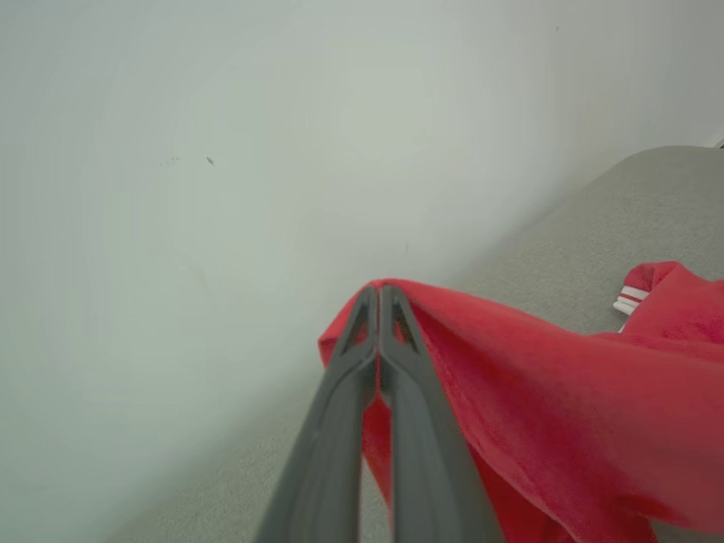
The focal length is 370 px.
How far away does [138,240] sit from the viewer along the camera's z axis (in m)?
0.382

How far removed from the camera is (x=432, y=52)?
18.15 inches

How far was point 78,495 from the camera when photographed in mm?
441

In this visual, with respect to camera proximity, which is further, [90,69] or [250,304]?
[250,304]

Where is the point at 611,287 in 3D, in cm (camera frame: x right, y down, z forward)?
(26.1, 1.7, 37.7)

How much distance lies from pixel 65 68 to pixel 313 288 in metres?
0.336

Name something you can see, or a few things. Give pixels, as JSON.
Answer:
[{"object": "red garment", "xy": [606, 377]}]

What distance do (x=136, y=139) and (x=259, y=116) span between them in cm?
12.2

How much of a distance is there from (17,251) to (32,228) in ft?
0.086

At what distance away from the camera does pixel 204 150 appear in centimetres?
38.2

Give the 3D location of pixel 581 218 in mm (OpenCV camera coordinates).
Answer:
(310, -75, 510)

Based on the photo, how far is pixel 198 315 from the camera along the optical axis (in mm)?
436

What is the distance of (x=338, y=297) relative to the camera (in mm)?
520

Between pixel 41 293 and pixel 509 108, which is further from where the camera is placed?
pixel 509 108

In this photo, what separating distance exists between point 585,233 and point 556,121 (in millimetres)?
245

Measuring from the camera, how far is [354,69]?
424 mm

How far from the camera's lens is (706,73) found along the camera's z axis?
0.777m
